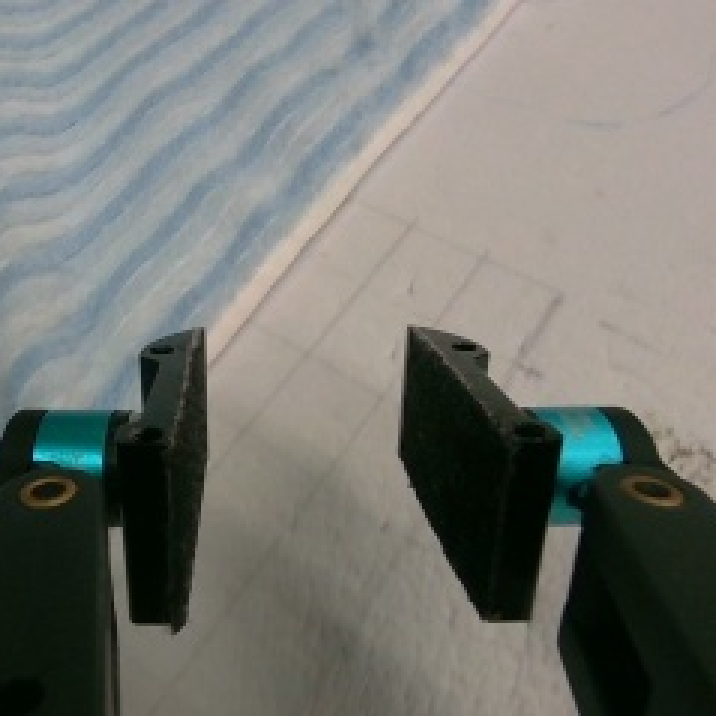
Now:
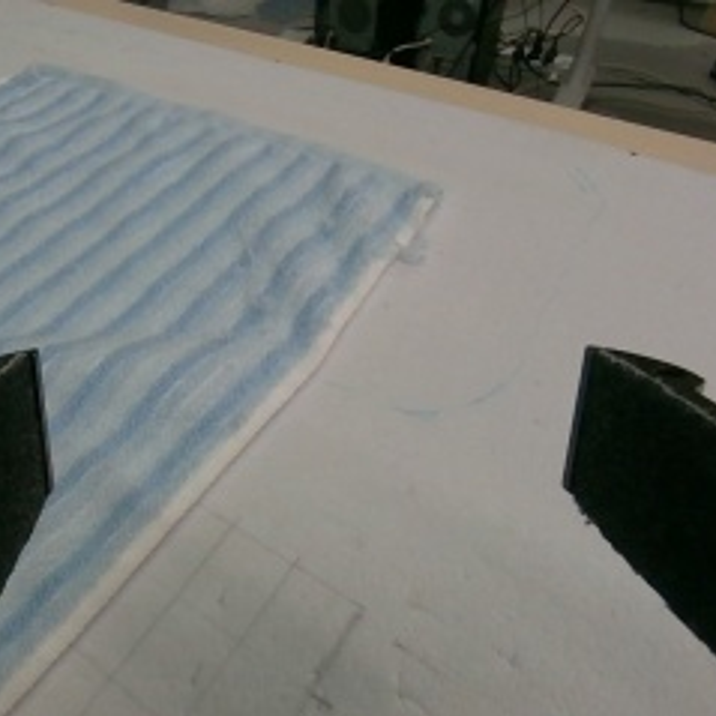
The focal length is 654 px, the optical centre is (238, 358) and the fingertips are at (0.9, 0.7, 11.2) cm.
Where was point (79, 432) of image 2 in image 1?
[190, 162]
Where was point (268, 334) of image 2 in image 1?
[379, 67]
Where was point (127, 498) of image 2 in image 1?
[253, 218]
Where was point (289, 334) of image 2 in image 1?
[399, 68]
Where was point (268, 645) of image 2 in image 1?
[466, 325]
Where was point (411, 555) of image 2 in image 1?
[608, 249]
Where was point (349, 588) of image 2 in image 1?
[545, 277]
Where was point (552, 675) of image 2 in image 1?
out of view
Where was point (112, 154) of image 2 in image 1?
out of view
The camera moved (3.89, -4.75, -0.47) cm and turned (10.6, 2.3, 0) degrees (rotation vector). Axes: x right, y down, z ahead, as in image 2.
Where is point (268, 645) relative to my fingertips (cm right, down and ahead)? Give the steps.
In image 1: (466, 325)
Lens distortion: small
Corrected for the turn = (466, 325) rotated by (-10.6, -2.3, 0) degrees = (439, 446)
Shift in y = 446 − 645 = -199 px
Pixels from centre = 446 − 358 = 88 px
Depth = (focal length × move down − pixels from centre × move ahead) / shift = (654 × (-4.75) − 88 × (-0.47)) / (-199) = (-3106.5 − (-41.36)) / (-199) = -3065.14 / (-199) = 15.4 cm
Right of the camera = (x − centre x) × depth / focal length = (268 − 238) × 15.4 / 654 = 0.7 cm
Down from the camera = (y − centre y) × depth / focal length = (645 − 358) × 15.4 / 654 = 6.8 cm
From the fingertips = (right, down, depth) − fingertips = (0.7, 6.8, 15.4) − (0.9, 0.7, 11.2) = (-0.2, 6.1, 4.2) cm
Between the fingers? no
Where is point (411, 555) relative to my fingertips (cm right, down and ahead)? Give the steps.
In image 1: (608, 249)
Lens distortion: small
Corrected for the turn = (608, 249) rotated by (-10.6, -2.3, 0) degrees = (569, 372)
Shift in y = 372 − 555 = -183 px
Pixels from centre = 372 − 358 = 14 px
Depth = (focal length × move down − pixels from centre × move ahead) / shift = (654 × (-4.75) − 14 × (-0.47)) / (-183) = (-3106.5 − (-6.58)) / (-183) = -3099.92 / (-183) = 16.9 cm
Right of the camera = (x − centre x) × depth / focal length = (411 − 238) × 16.9 / 654 = 4.5 cm
Down from the camera = (y − centre y) × depth / focal length = (555 − 358) × 16.9 / 654 = 5.1 cm
From the fingertips = (right, down, depth) − fingertips = (4.5, 5.1, 16.9) − (0.9, 0.7, 11.2) = (3.6, 4.4, 5.7) cm
Between the fingers? no
